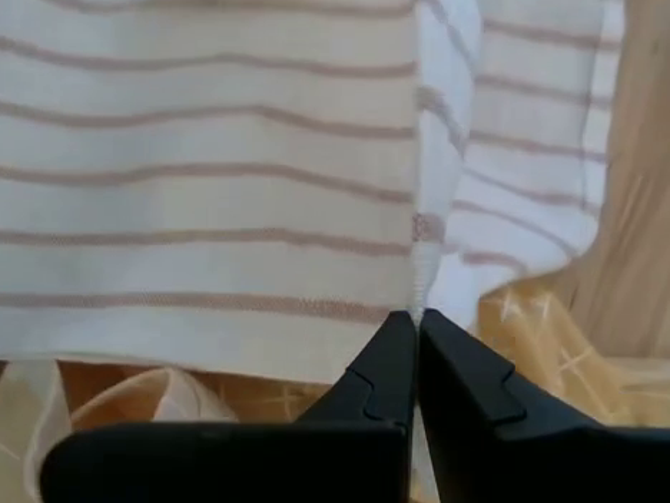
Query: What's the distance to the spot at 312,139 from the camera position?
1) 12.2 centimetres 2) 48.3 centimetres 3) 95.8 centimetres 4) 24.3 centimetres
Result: 4) 24.3 centimetres
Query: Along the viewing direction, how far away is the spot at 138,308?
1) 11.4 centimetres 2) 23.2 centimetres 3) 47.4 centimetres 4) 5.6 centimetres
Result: 2) 23.2 centimetres
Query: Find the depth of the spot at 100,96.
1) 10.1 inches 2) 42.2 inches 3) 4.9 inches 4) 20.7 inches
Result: 1) 10.1 inches
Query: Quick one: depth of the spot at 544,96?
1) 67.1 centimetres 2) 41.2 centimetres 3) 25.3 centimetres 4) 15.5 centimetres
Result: 3) 25.3 centimetres
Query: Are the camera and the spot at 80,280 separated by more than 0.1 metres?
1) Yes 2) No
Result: 1) Yes
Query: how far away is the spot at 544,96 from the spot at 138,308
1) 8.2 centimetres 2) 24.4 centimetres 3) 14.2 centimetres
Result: 2) 24.4 centimetres
